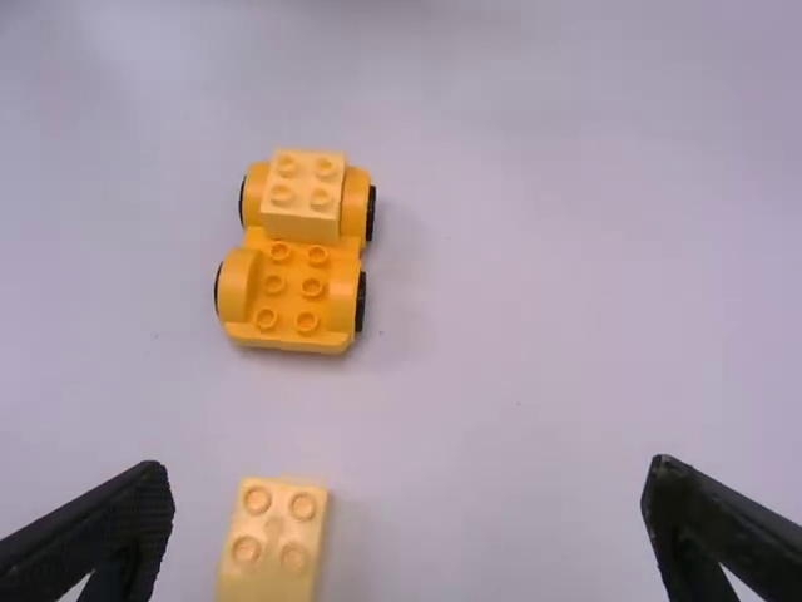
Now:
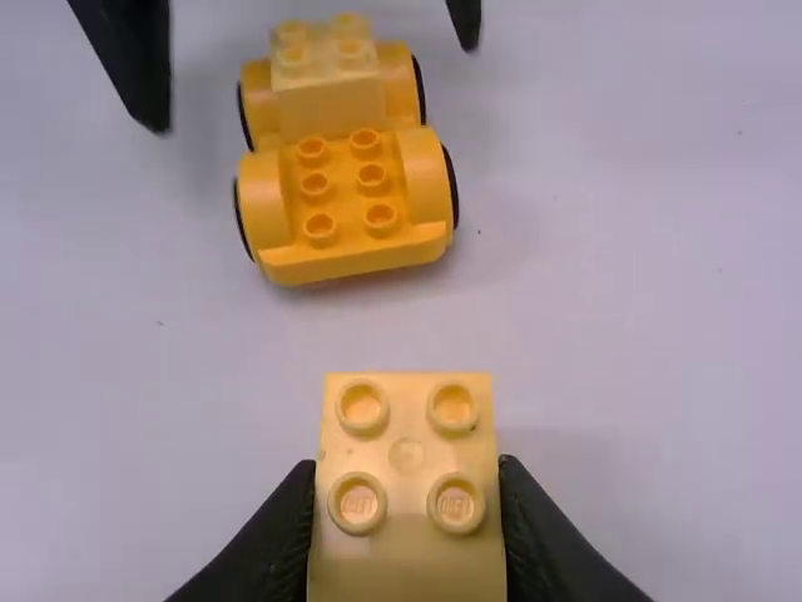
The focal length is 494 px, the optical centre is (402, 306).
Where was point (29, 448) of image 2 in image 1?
[51, 407]
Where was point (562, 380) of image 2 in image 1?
[393, 454]
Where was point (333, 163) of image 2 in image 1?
[293, 266]
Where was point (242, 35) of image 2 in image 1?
[269, 97]
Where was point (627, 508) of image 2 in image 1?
[397, 544]
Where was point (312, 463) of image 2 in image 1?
on the gripper
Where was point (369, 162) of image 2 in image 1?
[313, 273]
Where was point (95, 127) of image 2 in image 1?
[137, 157]
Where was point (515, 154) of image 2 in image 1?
[433, 274]
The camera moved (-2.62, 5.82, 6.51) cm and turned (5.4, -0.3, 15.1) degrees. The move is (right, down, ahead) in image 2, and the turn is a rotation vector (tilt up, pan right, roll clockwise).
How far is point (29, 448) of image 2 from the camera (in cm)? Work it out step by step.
Same point in image 1: (51, 407)
Lens distortion: small
Corrected for the turn = (51, 407) rotated by (-5.4, 0.3, -15.1) degrees = (89, 547)
Shift in y = 547 − 448 = 99 px
Pixels from centre = 547 − 306 = 241 px
Depth = (focal length × move down − pixels from centre × move ahead) / shift = (494 × 5.82 − 241 × 6.51) / 99 = (2875.08 − 1568.91) / 99 = 1306.17 / 99 = 13.2 cm
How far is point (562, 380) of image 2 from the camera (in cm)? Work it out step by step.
Same point in image 1: (393, 454)
Lens distortion: small
Corrected for the turn = (393, 454) rotated by (-5.4, 0.3, -15.1) degrees = (442, 503)
Shift in y = 503 − 380 = 123 px
Pixels from centre = 503 − 306 = 197 px
Depth = (focal length × move down − pixels from centre × move ahead) / shift = (494 × 5.82 − 197 × 6.51) / 123 = (2875.08 − 1282.47) / 123 = 1592.61 / 123 = 12.9 cm
